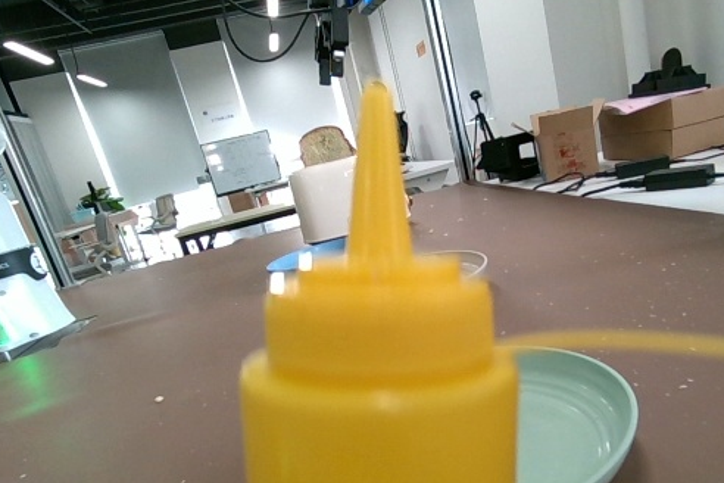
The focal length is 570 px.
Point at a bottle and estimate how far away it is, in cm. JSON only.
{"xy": [380, 398], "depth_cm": 8.5}
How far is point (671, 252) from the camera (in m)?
0.62
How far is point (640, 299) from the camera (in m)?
0.51
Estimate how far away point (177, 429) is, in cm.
46.9
